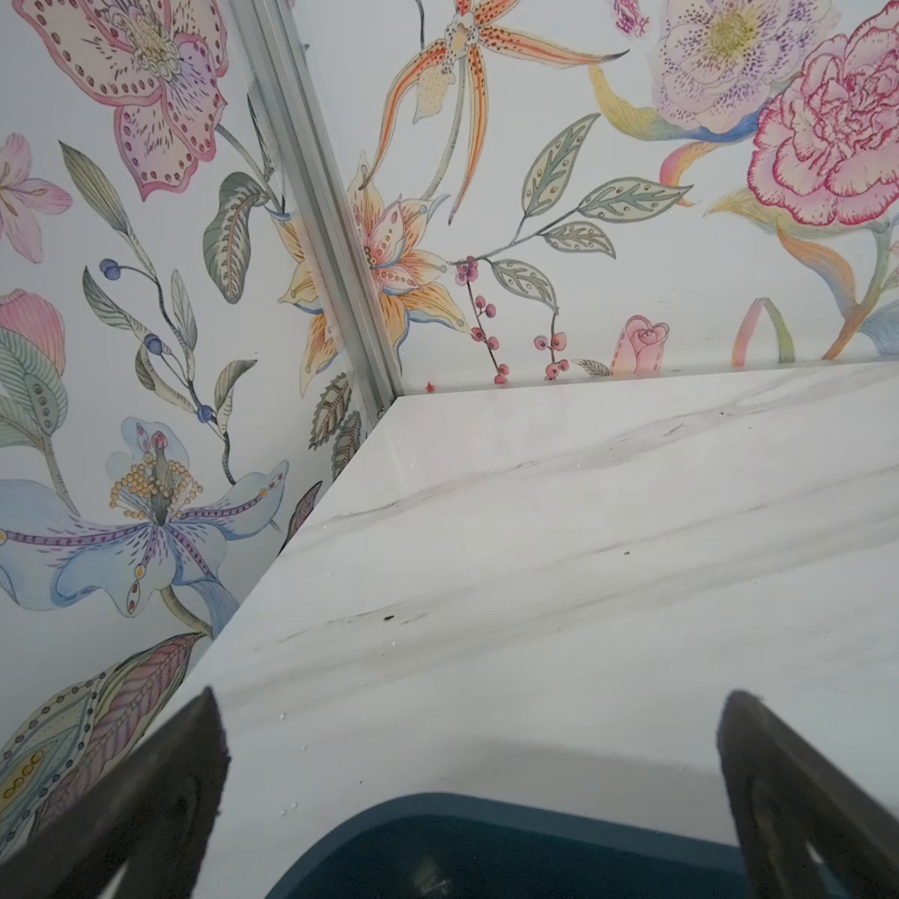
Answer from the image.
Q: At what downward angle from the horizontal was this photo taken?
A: 30 deg
